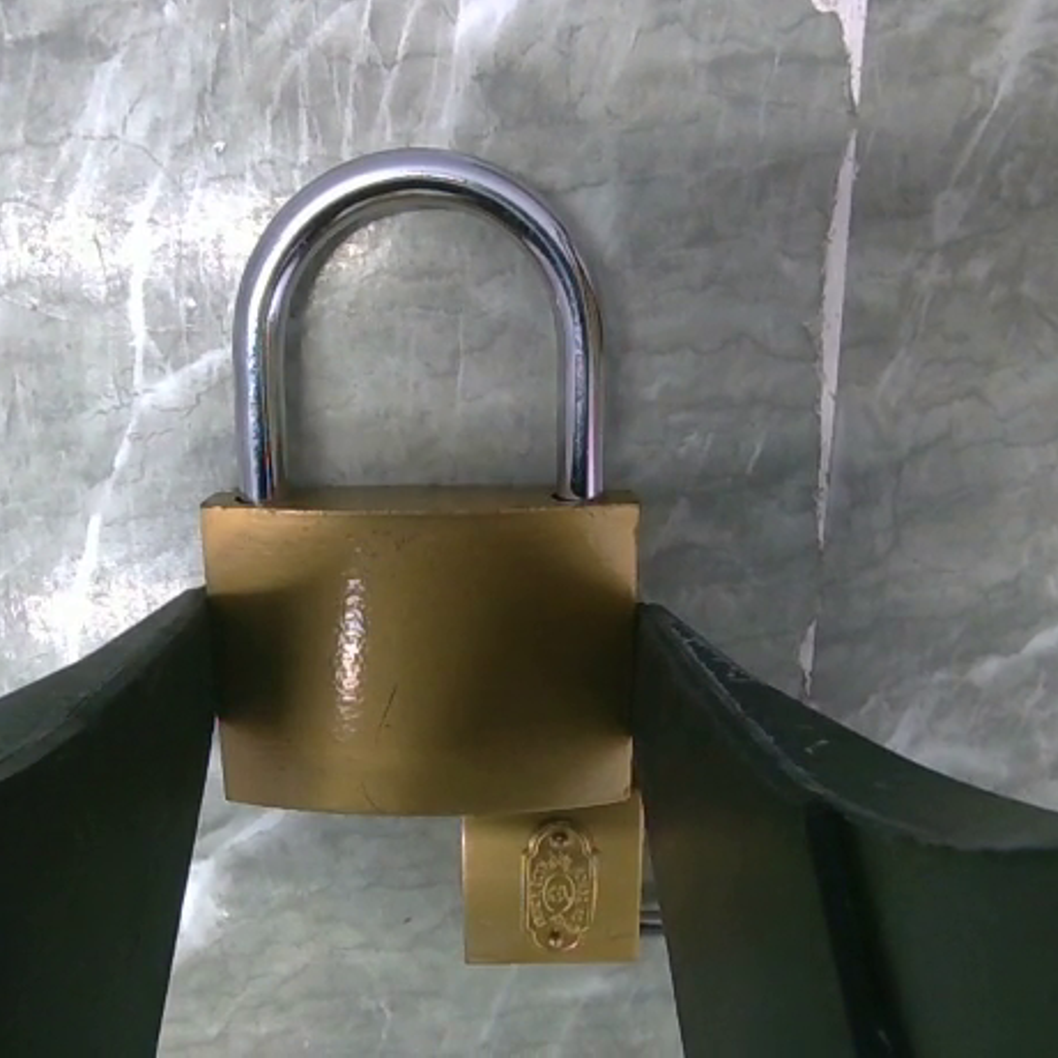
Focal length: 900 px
Prompt: The padlock seen at (424, 645), length end to end? A rough figure will do.
Response: around 10 cm

Prompt: I need the width of the padlock seen at (424, 645). A rough figure will do.
Response: around 6 cm

Prompt: Estimate the camera's range to the padlock seen at (424, 645). A rough figure will do.
Response: around 14 cm

